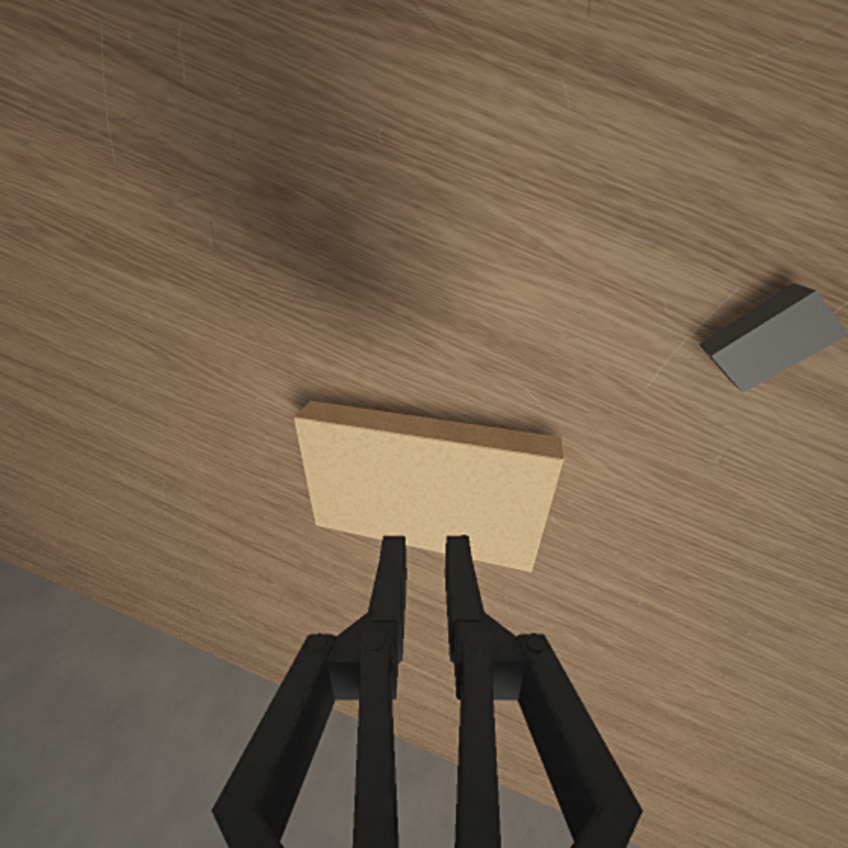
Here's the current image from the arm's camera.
The hand is nearer to either the block at (774, 336) or the box at (429, 480), and that one is the box.
For alignment with point (520, 426), the direction of travel is right.
In the photo, point (501, 2) is found to the right of the gripper.
Ignoring sideways offset, point (501, 2) is ahead of the fingertips along the approach axis by 0.10 m.
I need to move sideways to line up with point (514, 336), and the move is 0.05 m right.
The along-axis distance from the fingertips to point (514, 336) works out to 0.11 m.
